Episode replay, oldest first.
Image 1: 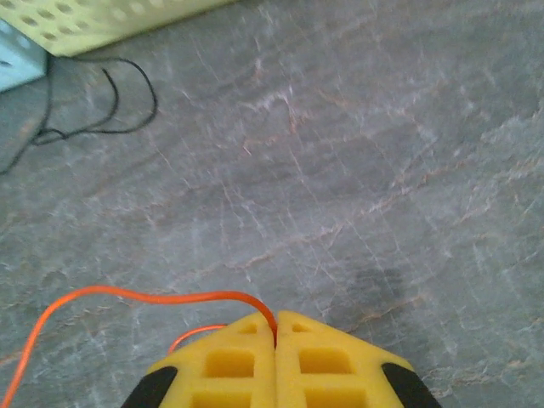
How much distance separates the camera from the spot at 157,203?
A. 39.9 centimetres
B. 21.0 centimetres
B
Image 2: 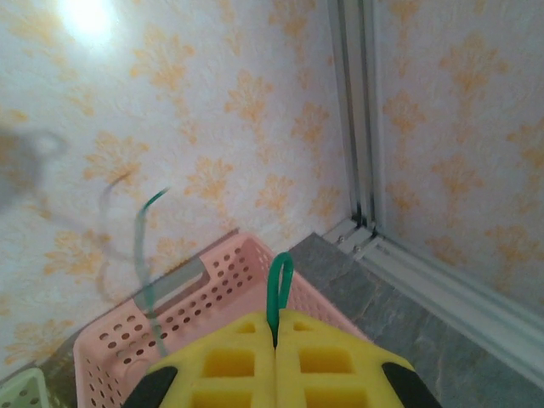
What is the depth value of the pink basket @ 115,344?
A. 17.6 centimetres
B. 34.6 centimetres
B
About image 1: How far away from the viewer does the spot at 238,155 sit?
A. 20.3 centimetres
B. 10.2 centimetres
A
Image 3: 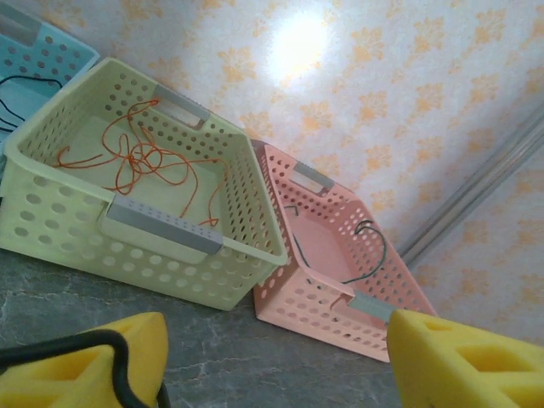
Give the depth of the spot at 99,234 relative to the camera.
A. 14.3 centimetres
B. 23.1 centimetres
B
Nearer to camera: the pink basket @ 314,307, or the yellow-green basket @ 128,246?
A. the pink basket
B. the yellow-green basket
B
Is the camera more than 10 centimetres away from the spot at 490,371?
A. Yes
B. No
B
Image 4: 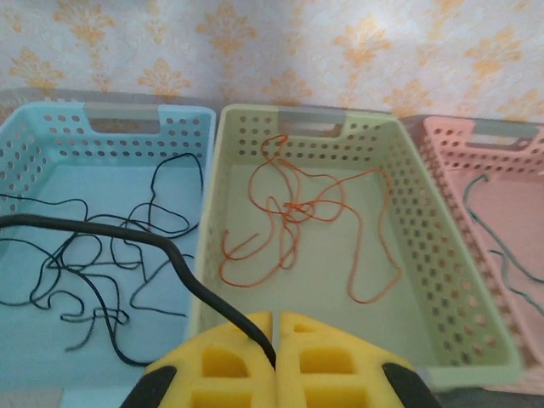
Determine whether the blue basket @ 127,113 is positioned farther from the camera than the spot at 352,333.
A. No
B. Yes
B
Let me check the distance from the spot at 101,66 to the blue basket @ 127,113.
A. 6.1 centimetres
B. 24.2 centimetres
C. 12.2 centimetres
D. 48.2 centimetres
A
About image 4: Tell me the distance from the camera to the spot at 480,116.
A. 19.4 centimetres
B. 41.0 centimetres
B
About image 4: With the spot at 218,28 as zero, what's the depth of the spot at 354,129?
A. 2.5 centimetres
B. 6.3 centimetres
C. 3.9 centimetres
B
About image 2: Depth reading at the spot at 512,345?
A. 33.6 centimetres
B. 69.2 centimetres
A
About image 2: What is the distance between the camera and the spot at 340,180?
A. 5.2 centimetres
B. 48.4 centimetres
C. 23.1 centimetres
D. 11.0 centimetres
B
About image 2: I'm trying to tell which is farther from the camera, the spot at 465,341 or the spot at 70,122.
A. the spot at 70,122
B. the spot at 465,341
B
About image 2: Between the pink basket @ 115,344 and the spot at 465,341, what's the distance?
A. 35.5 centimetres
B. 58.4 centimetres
A
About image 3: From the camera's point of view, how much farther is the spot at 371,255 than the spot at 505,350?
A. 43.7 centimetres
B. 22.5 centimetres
A
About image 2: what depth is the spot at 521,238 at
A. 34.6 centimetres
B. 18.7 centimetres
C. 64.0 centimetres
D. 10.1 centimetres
A
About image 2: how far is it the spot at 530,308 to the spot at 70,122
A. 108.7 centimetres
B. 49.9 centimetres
B
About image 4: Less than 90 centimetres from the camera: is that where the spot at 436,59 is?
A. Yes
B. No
A
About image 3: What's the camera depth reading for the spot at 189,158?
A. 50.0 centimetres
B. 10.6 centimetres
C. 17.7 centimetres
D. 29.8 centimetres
A
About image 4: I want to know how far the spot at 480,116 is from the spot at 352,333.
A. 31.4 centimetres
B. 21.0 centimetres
A
